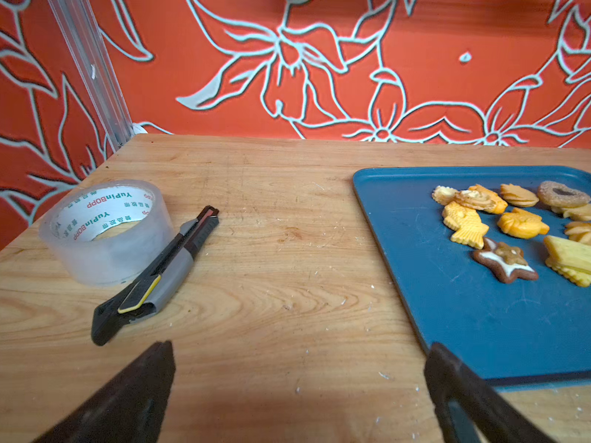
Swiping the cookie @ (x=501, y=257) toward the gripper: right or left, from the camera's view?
left
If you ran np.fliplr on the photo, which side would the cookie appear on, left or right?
left
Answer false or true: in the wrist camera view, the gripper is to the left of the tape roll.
false
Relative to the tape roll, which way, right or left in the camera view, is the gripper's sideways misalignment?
right
